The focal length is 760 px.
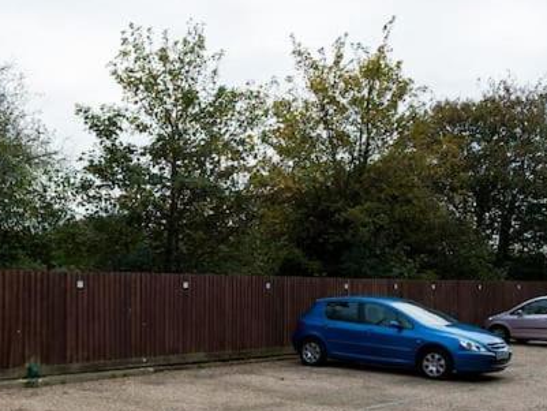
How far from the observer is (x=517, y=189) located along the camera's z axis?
38.0m

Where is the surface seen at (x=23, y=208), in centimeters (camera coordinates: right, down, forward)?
(-505, 0, 1505)

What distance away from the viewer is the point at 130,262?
20.0 m

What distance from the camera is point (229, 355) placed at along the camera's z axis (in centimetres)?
1617

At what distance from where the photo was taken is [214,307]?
16.0m

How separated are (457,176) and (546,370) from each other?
19.1m

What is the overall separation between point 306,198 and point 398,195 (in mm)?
3174

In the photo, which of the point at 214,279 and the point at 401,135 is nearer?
the point at 214,279

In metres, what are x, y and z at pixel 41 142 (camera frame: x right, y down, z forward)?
(-5.13, -1.44, 16.66)

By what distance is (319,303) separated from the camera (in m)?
15.9

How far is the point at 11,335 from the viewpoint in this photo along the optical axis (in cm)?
1170

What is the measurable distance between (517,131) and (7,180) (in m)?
28.9

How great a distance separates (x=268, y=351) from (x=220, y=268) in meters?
4.47

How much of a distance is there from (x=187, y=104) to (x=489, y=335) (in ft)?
31.3

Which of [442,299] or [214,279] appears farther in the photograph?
[442,299]

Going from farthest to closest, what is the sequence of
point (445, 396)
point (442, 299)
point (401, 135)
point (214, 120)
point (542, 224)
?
point (542, 224) > point (401, 135) > point (442, 299) > point (214, 120) > point (445, 396)

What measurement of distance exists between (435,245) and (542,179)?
806 centimetres

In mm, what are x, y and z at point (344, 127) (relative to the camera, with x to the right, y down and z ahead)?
(2421, -2754, 29739)

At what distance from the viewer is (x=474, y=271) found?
33.3 meters

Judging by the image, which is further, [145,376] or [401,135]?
[401,135]

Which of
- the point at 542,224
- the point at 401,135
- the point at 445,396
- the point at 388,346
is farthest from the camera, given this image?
the point at 542,224

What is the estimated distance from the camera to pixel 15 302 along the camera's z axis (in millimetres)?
11839

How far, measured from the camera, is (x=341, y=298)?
614 inches
